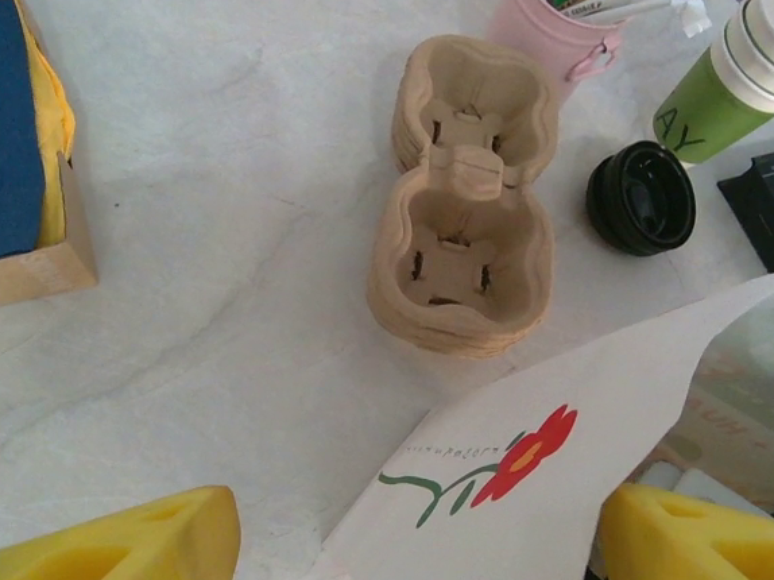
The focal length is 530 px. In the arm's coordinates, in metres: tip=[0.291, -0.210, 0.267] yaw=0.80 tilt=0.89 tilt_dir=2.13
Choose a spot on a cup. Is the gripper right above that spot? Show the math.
Cup: at (573, 49)
Going straight down, the gripper lands at: (298, 529)
Gap right in the picture ~ 0.159 m
Gap up in the picture ~ 0.315 m
Picture right, in the arm's axes = (cos(yaw), sin(yaw)) = (cos(0.80), sin(0.80)) = (0.697, 0.717)
Picture up, in the arm's axes = (-sin(yaw), cos(yaw)) = (-0.717, 0.697)
Move = gap right * picture right + gap up * picture up = 0.159 * (0.697, 0.717) + 0.315 * (-0.717, 0.697) = (-0.115, 0.334) m
Target = tip + move = (0.291, -0.210) + (-0.115, 0.334) = (0.176, 0.124) m
Distance to move = sqrt((-0.115)**2 + 0.334**2) = 0.353 m
Lined up (within 0.02 m)? 0.353 >= 0.02, so no
